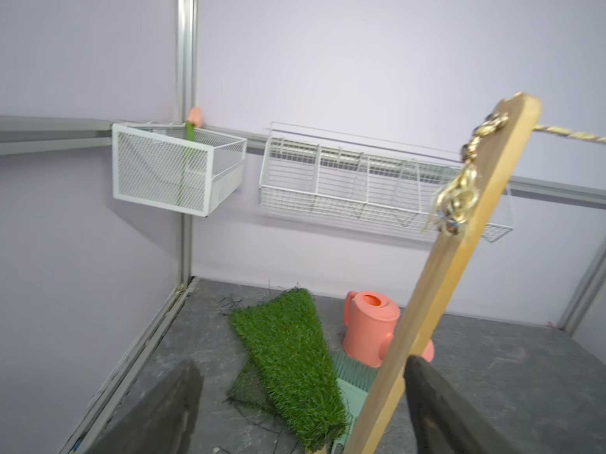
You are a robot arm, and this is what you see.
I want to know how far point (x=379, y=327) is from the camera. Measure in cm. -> Looks like 52.2 centimetres.
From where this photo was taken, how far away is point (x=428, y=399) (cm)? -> Somewhere near 7.4 centimetres.
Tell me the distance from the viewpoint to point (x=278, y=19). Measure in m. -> Looks like 0.581 metres.
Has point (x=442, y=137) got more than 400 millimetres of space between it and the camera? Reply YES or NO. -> YES
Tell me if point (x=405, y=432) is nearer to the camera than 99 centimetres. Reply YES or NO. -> YES
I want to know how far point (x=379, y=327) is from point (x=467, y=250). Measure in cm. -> Around 37.7 centimetres, point to point.
